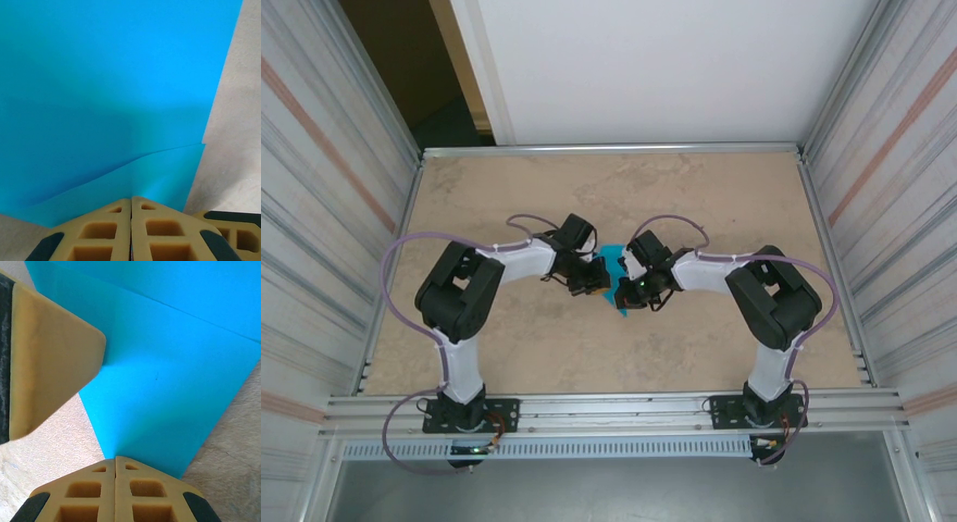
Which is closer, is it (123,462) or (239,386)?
(239,386)

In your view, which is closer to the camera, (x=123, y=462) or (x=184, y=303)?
(x=184, y=303)

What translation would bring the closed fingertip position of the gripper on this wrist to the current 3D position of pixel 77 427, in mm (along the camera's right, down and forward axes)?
(-20, -16, 9)

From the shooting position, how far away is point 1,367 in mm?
41

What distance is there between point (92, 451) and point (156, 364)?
55mm

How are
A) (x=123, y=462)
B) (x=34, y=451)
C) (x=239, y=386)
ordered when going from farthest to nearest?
1. (x=34, y=451)
2. (x=123, y=462)
3. (x=239, y=386)

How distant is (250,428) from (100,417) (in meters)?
0.055

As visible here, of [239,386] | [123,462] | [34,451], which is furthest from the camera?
[34,451]

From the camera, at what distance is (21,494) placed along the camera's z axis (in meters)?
0.153

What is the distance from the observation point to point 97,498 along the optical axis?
0.061 meters

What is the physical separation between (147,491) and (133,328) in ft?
0.183

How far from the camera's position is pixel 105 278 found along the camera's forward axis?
74 mm

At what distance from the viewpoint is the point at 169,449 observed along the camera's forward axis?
7.8 cm

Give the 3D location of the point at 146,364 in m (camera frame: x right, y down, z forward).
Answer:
(0.005, -0.009, 0.074)

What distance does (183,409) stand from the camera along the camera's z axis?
7.2cm

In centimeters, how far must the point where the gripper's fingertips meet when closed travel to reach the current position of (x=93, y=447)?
1.5

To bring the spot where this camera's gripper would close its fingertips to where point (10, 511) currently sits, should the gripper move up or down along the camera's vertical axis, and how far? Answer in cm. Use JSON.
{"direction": "down", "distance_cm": 6.6}

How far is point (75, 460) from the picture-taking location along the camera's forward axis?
0.360 ft

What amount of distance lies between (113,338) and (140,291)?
0.018 meters

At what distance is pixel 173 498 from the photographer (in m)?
0.062

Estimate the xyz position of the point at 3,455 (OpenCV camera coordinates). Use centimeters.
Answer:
(-9.5, 4.8, 15.3)

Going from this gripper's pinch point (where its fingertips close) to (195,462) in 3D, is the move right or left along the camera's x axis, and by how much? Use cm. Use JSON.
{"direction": "right", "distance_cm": 2.8}

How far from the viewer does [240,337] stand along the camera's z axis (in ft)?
0.194

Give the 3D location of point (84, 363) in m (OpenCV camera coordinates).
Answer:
(-0.014, -0.008, 0.063)

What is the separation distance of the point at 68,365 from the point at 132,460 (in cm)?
4.9
